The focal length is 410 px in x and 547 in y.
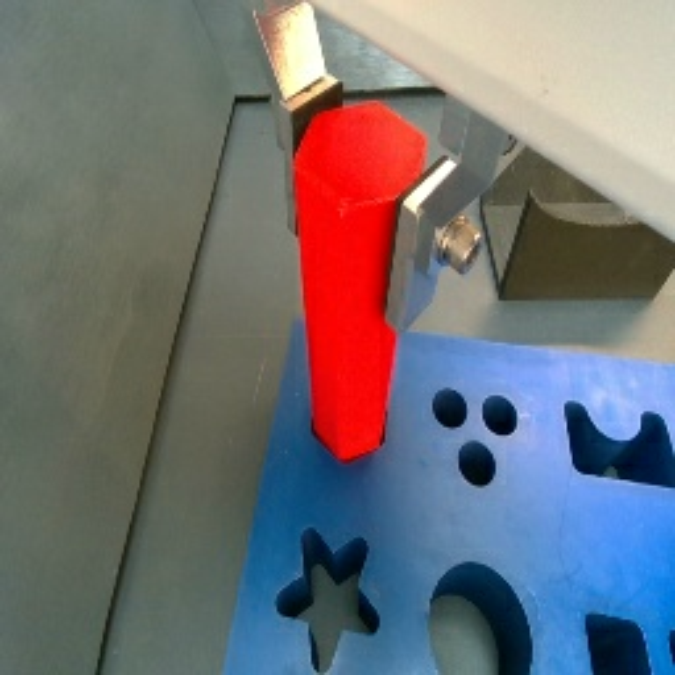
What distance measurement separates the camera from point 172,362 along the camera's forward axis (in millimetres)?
314

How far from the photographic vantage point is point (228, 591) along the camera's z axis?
0.780 feet

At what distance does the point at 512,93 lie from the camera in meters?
0.069

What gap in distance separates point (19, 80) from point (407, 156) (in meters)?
0.300

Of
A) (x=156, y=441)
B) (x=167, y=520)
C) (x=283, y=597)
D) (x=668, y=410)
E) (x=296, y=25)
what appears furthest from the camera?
(x=156, y=441)

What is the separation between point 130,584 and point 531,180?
0.378m

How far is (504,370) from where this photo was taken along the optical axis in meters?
0.235

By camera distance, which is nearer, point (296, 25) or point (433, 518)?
point (296, 25)

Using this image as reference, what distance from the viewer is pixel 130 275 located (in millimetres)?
301

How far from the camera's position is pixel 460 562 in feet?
0.624

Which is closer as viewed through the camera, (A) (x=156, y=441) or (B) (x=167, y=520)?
(B) (x=167, y=520)

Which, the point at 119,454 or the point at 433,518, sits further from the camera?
the point at 119,454

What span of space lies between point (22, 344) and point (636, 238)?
1.284 ft

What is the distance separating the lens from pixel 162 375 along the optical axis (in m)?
0.297

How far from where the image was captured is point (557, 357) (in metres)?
0.237

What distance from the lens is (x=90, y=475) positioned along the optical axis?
24.4 centimetres

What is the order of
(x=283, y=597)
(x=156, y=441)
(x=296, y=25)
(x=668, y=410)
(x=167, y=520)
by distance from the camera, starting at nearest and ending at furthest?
(x=296, y=25) → (x=283, y=597) → (x=668, y=410) → (x=167, y=520) → (x=156, y=441)

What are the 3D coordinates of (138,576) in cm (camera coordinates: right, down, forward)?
(-11.4, 10.6, 24.5)

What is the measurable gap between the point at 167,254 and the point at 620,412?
12.53 inches

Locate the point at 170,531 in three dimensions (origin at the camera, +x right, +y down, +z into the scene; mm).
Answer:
(-99, 89, 256)

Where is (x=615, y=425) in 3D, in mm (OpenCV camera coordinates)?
(151, 34, 216)

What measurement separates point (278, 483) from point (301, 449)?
1.8cm

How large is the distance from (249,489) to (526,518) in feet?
0.529
